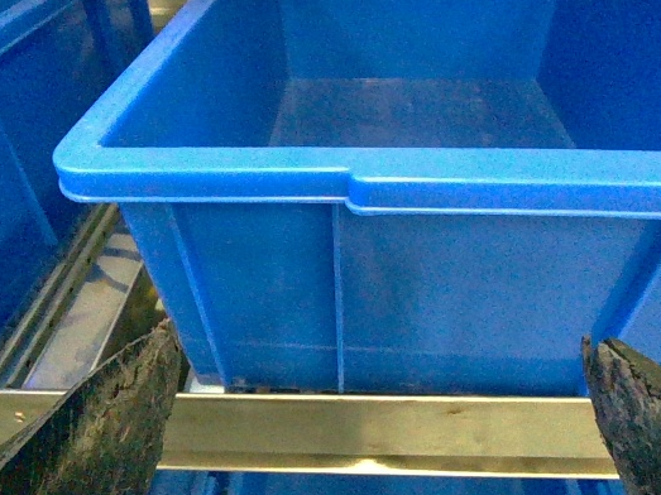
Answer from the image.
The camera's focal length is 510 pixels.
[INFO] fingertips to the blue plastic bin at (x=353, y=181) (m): 0.08
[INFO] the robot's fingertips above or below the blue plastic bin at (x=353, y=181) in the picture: below
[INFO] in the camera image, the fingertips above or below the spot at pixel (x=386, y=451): above
